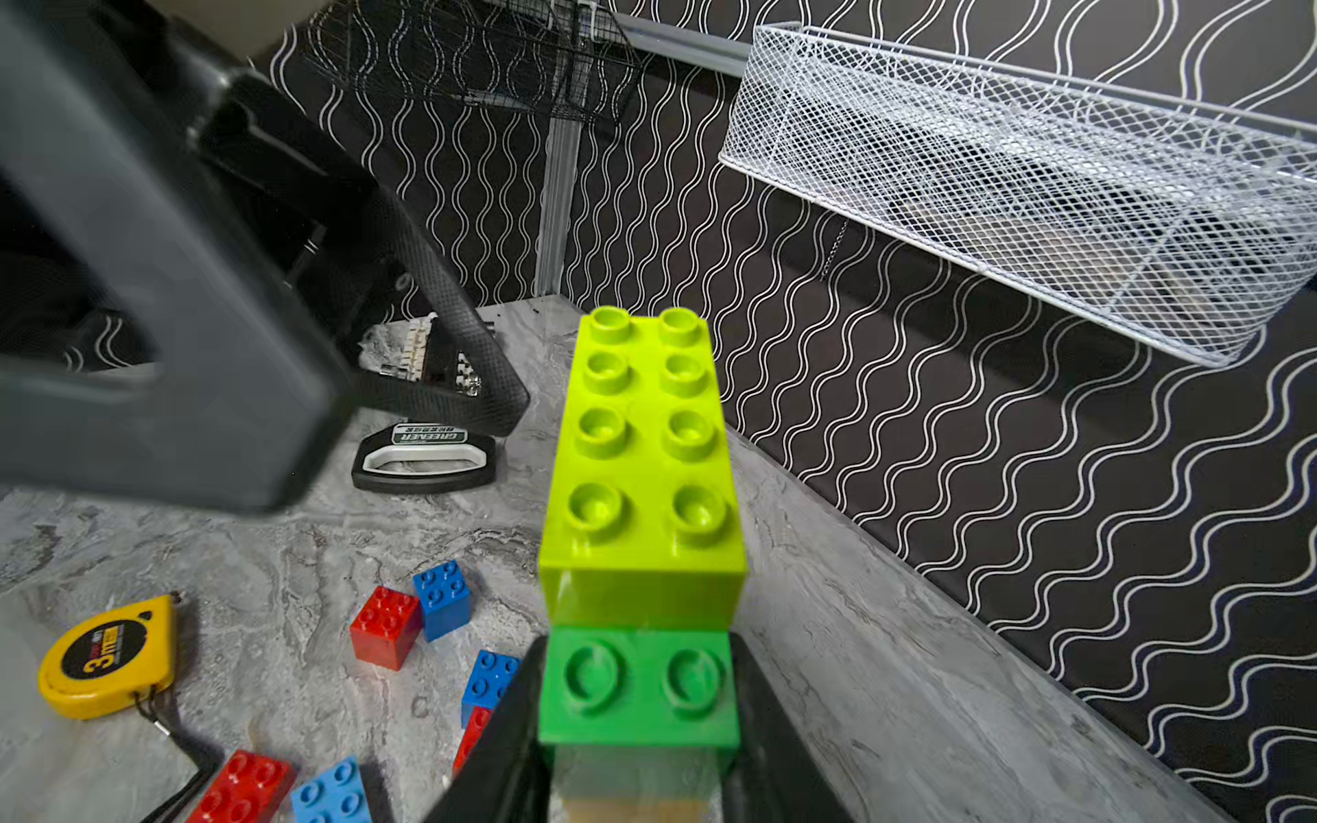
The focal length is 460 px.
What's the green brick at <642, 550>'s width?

Approx. 3.1 cm

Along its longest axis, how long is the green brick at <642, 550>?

Approx. 6.6 cm

